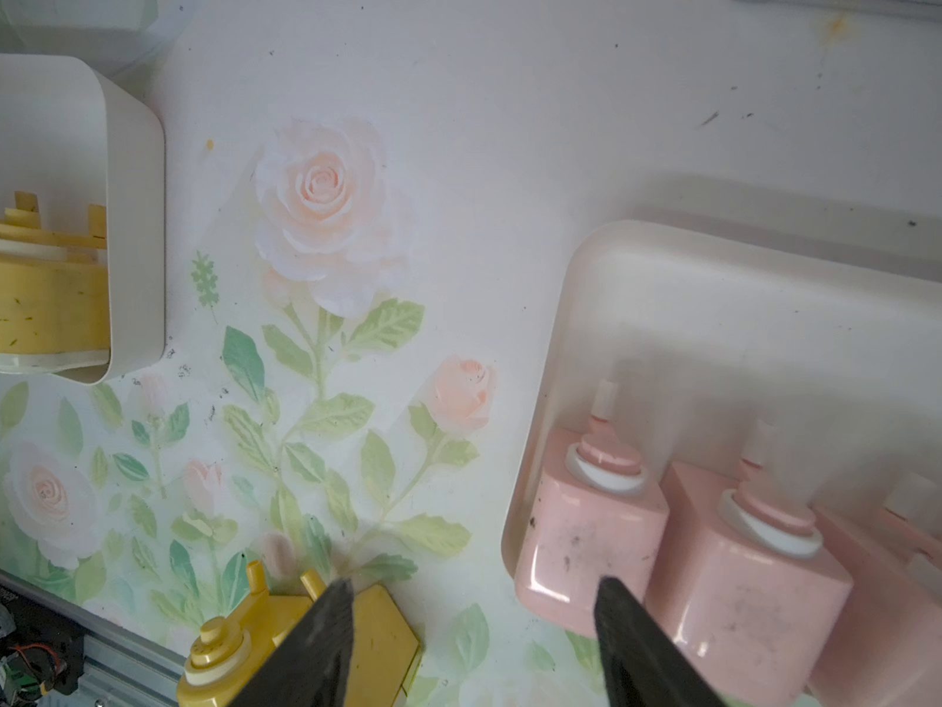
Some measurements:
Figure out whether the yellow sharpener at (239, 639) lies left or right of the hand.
left

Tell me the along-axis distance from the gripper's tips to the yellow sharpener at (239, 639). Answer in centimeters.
8.9

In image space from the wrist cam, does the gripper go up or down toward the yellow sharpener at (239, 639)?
down

